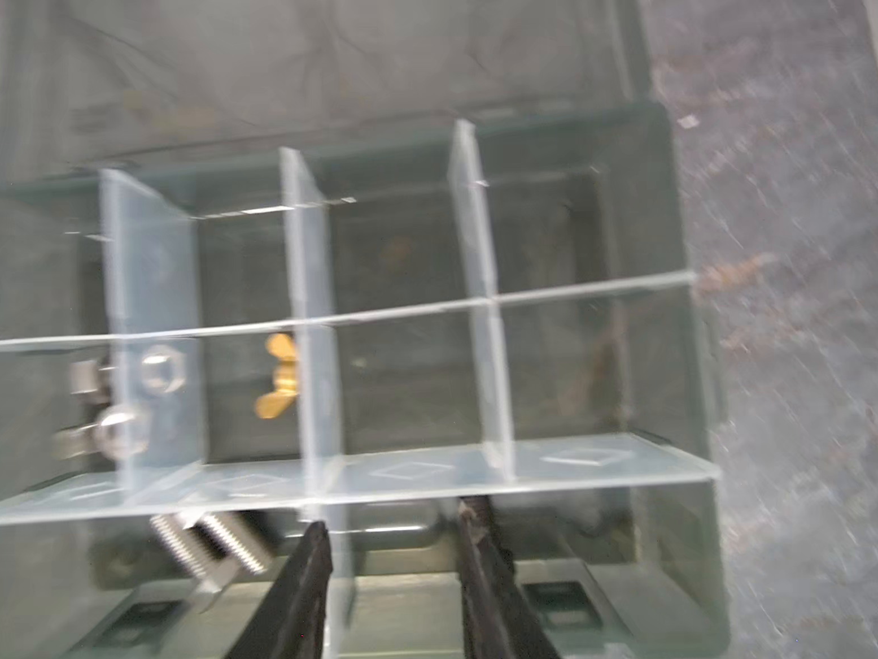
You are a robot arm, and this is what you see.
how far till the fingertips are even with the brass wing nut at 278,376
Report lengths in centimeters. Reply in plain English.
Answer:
Only counting the approach direction, the brass wing nut at 278,376 is forward of the fingertip plane by 9.6 cm.
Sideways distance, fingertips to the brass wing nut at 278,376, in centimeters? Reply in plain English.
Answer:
To be in line with the brass wing nut at 278,376, the fingertips should slide 5.7 cm to the left.
